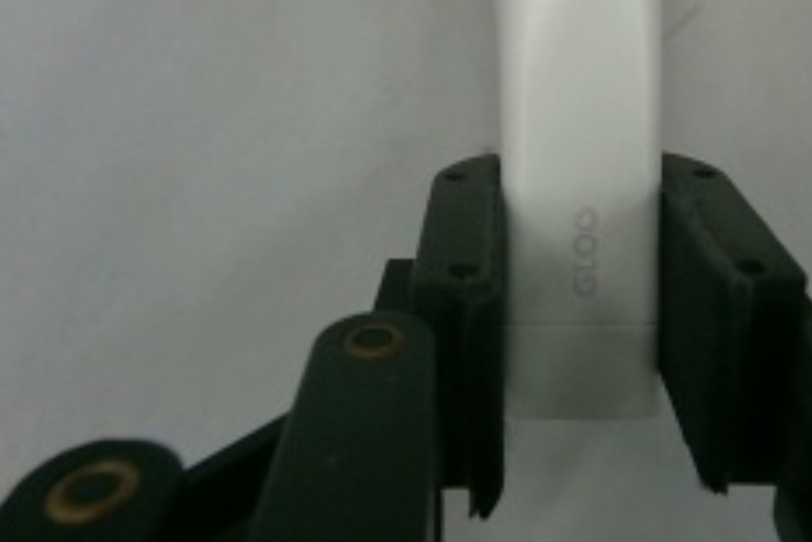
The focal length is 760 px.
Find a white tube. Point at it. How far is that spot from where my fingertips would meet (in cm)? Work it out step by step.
Where the fingertips would meet: at (579, 208), depth ~ 11.2 cm
White tube: at (575, 96), depth ~ 7.5 cm
Ahead = object depth - fingertip depth = 7.5 - 11.2 = -3.7 cm
Right of the fingertips ~ -0.4 cm
Down from the fingertips ~ -1.3 cm
Total distance = sqrt(ahead**2 + right**2 + down**2) = sqrt((-3.7)**2 + (-0.4)**2 + (-1.3)**2) = 3.9 cm
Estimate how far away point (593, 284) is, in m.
0.08
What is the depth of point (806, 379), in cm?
6.4
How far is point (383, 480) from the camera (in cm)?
5.2
